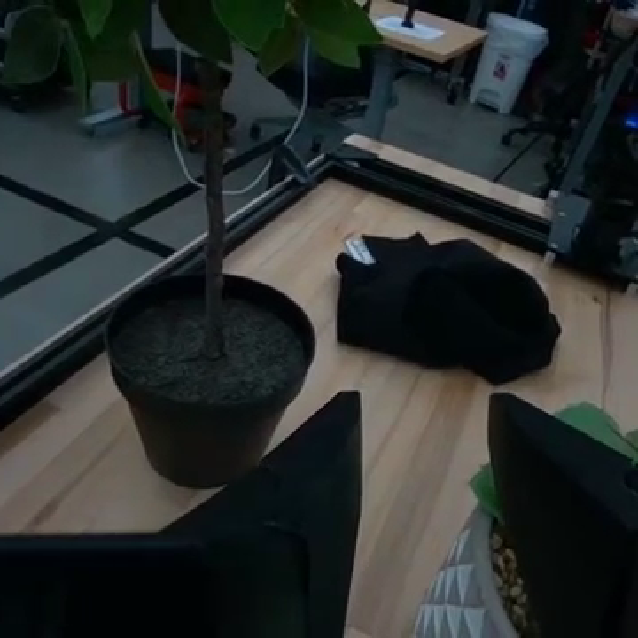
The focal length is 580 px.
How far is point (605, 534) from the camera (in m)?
0.063
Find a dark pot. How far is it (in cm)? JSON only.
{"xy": [204, 440], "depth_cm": 32.0}
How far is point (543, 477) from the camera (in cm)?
7.9
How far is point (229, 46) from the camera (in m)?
0.194
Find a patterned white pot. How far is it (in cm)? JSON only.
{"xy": [461, 610], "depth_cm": 23.0}
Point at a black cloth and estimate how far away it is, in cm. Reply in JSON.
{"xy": [440, 307], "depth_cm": 50.1}
